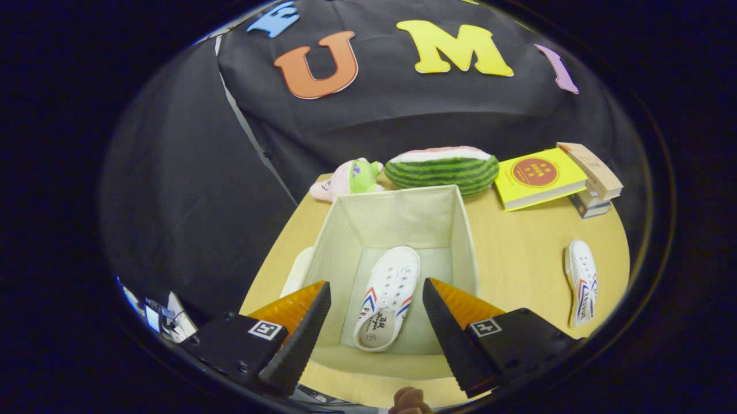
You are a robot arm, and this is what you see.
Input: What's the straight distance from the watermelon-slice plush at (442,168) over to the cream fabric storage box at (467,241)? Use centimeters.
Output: ~23.5 centimeters
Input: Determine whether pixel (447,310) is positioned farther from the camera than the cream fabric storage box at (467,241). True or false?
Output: False
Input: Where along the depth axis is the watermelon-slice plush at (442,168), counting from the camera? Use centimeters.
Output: It's roughly 36.9 centimeters from the lens.
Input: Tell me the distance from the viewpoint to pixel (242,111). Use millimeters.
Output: The camera is 601 millimeters from pixel (242,111).
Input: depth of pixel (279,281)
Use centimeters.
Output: Pixel (279,281) sits about 38.0 centimeters away.
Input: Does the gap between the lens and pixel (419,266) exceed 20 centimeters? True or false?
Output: True
